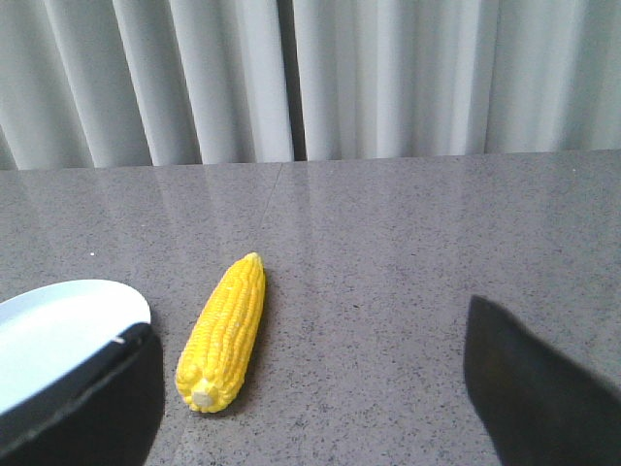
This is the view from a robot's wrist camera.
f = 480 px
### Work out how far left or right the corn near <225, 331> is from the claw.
left 0.068 m

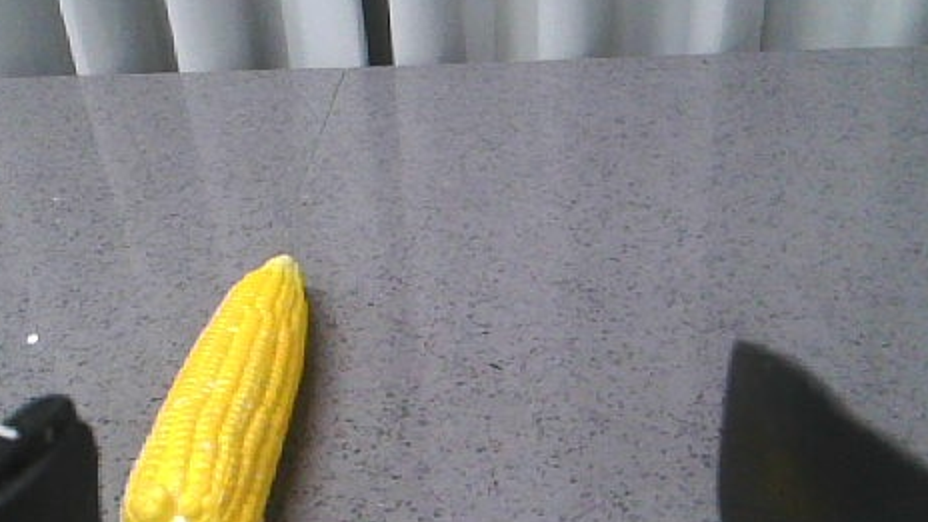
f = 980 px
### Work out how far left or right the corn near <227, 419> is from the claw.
left 0.067 m

